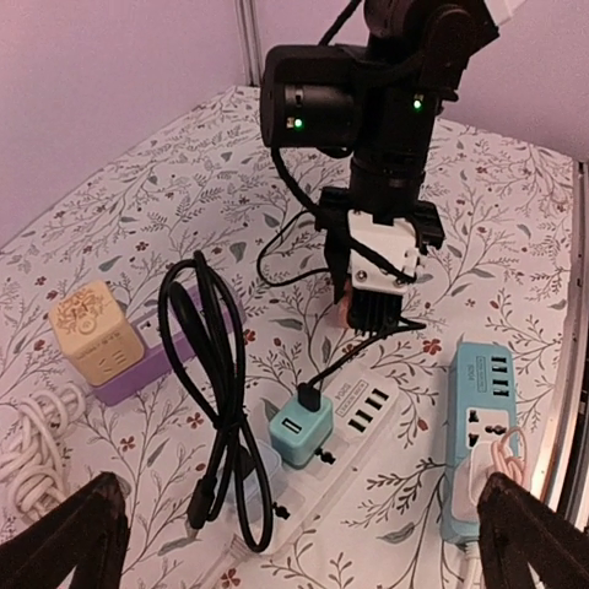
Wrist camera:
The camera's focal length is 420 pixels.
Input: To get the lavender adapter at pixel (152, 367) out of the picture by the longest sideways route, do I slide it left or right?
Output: right
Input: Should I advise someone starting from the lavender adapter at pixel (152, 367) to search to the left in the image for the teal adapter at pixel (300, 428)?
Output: no
